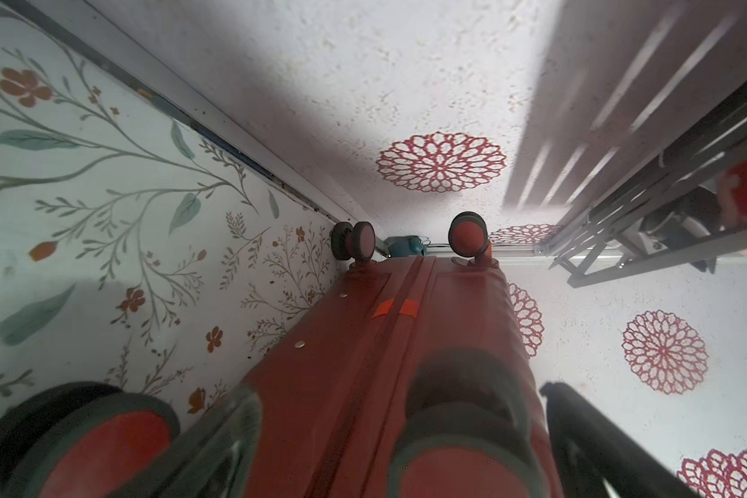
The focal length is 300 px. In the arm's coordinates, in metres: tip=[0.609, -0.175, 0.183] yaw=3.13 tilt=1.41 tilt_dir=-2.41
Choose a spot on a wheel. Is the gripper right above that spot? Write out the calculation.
Wheel: at (342, 227)
Spot straight below the gripper: (23, 373)
Gap right in the image ≈ 0.270 m
Gap up in the image ≈ 0.132 m
Image right, in the arm's axes = (cos(yaw), sin(yaw)) = (cos(3.13), sin(3.13)) = (-1.000, 0.012)
Image up, in the arm's axes = (-sin(yaw), cos(yaw)) = (-0.012, -1.000)
Move = gap right · image right + gap up · image up = 0.270 · (-1.000, 0.012) + 0.132 · (-0.012, -1.000) = (-0.272, -0.129) m
Goal = tip + move = (0.609, -0.175) + (-0.272, -0.129) = (0.337, -0.304) m
Length of the move = √((-0.272)² + (-0.129)²) = 0.301 m
Lined up (within 0.02 m)? 0.301 ≥ 0.02, so no
